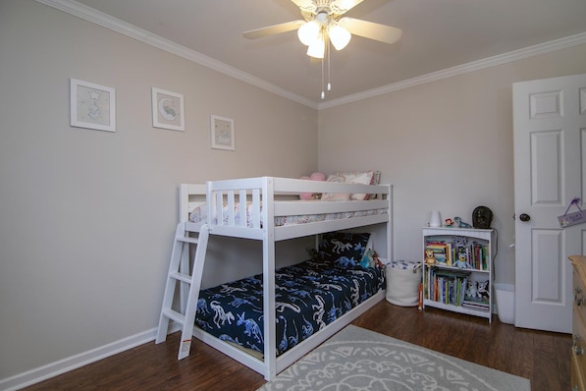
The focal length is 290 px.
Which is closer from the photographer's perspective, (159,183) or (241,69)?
(159,183)

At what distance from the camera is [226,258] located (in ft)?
9.28

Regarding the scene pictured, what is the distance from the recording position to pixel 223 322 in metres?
2.11

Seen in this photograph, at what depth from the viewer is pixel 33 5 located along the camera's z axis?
1861 mm

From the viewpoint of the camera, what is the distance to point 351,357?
1978 mm

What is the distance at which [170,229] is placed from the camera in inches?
96.5

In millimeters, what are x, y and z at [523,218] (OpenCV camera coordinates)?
(1916, 192, 2339)

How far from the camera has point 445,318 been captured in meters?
2.61

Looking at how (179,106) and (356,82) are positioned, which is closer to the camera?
(179,106)

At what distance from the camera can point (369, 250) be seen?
129 inches

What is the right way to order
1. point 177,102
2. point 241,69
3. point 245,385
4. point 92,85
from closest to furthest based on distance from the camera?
point 245,385, point 92,85, point 177,102, point 241,69

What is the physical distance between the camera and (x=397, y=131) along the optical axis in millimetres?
3365

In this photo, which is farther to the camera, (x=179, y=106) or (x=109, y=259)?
(x=179, y=106)

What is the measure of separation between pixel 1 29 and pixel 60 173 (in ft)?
2.85

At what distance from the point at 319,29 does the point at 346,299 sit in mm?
2083

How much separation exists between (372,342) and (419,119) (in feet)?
7.74

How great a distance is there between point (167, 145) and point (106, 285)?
1154 mm

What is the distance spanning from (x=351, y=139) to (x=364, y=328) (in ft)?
7.53

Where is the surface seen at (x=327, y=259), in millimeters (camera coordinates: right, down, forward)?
(428, 796, 3541)

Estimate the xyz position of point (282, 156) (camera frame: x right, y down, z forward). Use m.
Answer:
(-0.13, -0.47, 3.55)

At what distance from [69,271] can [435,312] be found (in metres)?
3.05

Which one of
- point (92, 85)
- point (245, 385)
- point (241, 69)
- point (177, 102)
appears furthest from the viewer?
point (241, 69)

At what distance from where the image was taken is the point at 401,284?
2.92m
